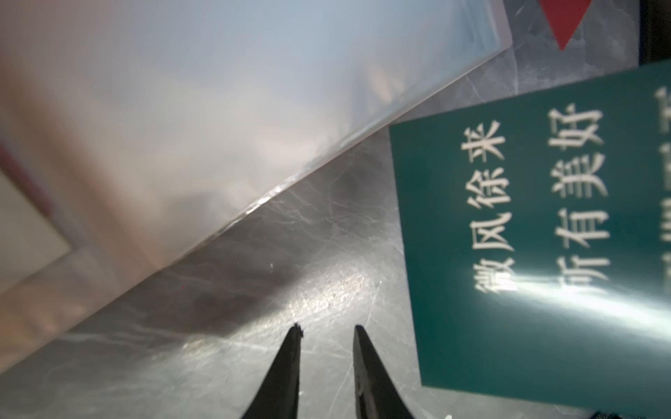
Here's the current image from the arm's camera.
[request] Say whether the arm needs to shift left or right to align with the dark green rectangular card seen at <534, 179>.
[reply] right
